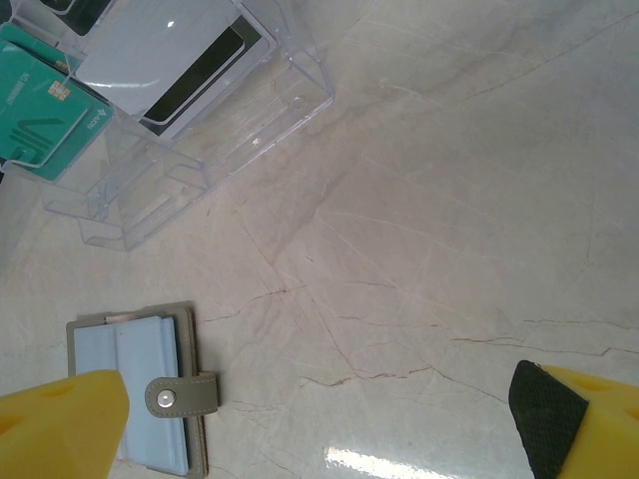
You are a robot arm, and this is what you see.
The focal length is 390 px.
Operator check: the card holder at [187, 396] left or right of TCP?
Left
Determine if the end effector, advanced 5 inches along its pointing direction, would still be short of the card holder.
Nope
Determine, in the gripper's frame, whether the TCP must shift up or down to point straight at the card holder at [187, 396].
Down
